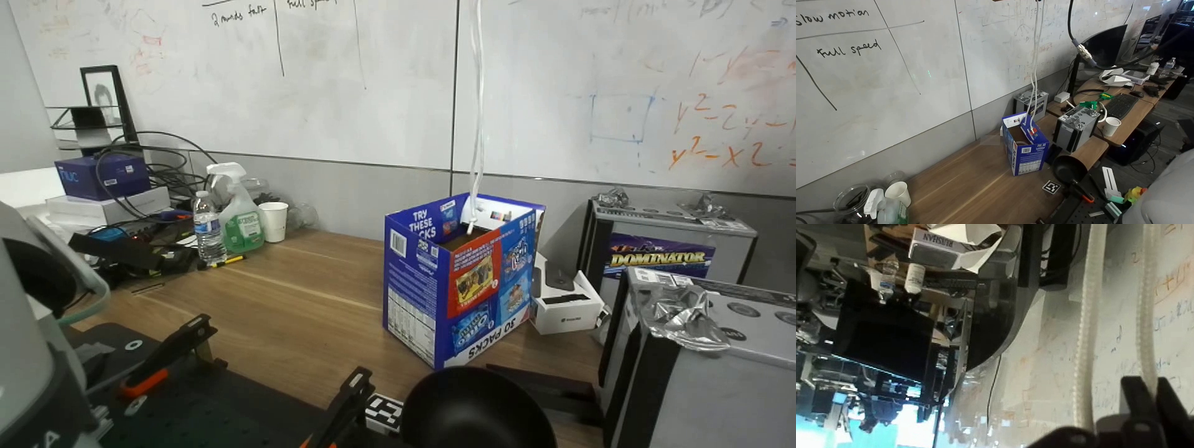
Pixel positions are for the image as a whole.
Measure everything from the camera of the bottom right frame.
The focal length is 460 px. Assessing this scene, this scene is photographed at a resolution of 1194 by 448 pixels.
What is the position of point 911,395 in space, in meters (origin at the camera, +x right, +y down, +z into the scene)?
(-0.661, 0.487, 3.882)

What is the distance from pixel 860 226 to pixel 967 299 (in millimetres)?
1459

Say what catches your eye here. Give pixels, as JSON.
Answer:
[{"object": "white ropes", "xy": [1148, 274]}]

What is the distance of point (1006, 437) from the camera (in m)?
1.96

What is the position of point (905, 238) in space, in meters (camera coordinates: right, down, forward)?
(-0.358, -0.399, 1.962)

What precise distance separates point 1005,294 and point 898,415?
17.194 feet

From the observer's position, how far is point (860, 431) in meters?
6.89

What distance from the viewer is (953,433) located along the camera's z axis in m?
3.76

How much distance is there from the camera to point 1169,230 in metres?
0.85

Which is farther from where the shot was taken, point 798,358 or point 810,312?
point 798,358

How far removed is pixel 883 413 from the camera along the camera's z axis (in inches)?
252.00

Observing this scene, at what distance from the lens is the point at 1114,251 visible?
3.615 ft

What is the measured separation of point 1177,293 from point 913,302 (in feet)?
7.47

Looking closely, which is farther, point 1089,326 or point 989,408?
point 989,408

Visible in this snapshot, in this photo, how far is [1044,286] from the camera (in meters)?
1.20

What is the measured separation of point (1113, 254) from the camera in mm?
1098

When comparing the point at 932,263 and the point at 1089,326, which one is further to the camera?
the point at 932,263

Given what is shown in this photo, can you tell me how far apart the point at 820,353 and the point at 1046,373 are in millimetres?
4717
